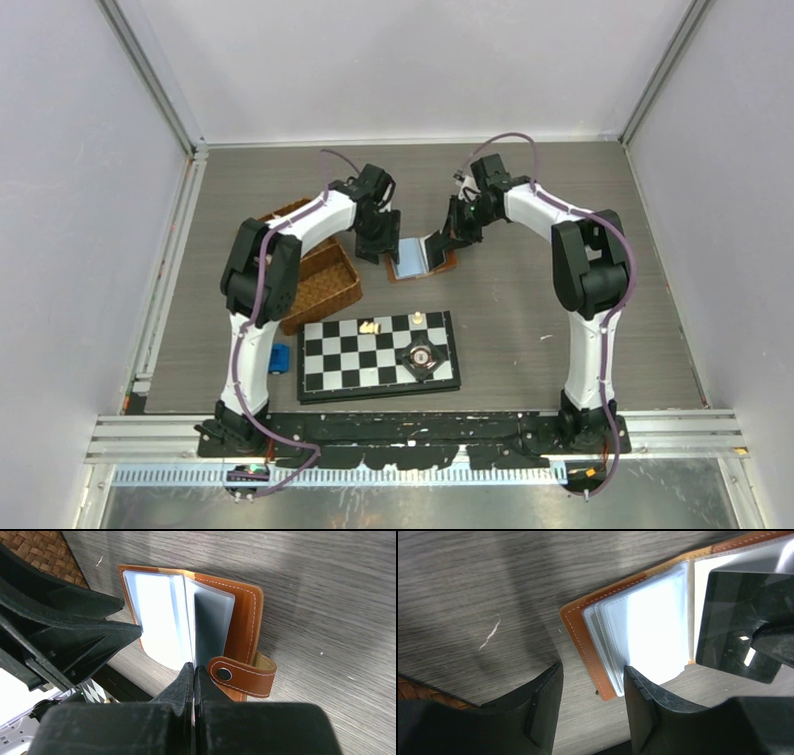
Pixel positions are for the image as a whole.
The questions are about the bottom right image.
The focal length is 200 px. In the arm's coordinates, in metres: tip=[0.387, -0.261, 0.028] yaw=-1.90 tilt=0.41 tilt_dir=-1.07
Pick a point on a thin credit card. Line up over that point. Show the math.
Thin credit card: at (739, 624)
Where the gripper would land: (590, 665)
Offset right in the picture: about 0.098 m
Offset up in the picture: about 0.034 m
Picture right, in the arm's axes = (cos(yaw), sin(yaw)) = (cos(-1.90), sin(-1.90)) = (-0.323, -0.946)
Picture up, in the arm's axes = (-sin(yaw), cos(yaw)) = (0.946, -0.323)
Move = offset right * picture right + offset up * picture up = 0.098 * (-0.323, -0.946) + 0.034 * (0.946, -0.323) = (0.001, -0.104) m
Goal = tip + move = (0.387, -0.261) + (0.001, -0.104) = (0.388, -0.365) m
Distance to move = sqrt(0.001^2 + (-0.104)^2) = 0.104 m
Lined up before moving (within 0.02 m)? 0.104 >= 0.02, so no
